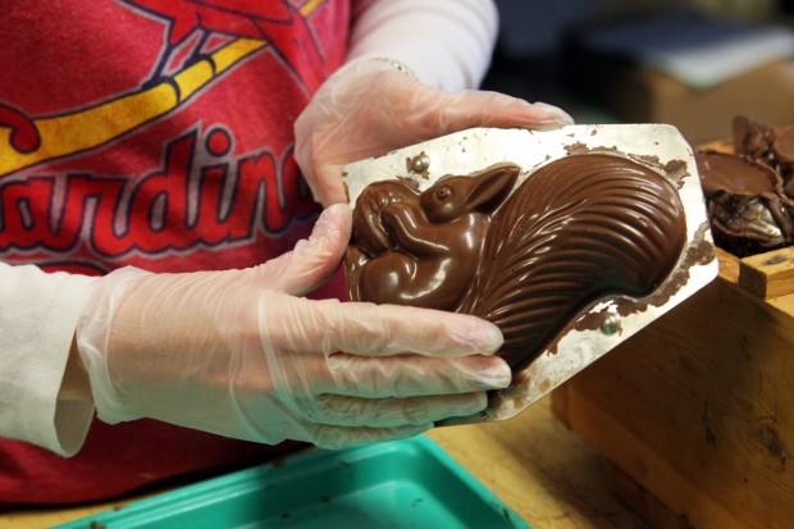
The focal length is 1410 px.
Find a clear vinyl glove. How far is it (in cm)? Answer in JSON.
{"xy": [279, 351], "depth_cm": 65.0}
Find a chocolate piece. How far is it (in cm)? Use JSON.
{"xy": [520, 244], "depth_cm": 66.4}
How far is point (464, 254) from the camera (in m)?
0.668
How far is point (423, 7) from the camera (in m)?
0.863
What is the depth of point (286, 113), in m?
0.804
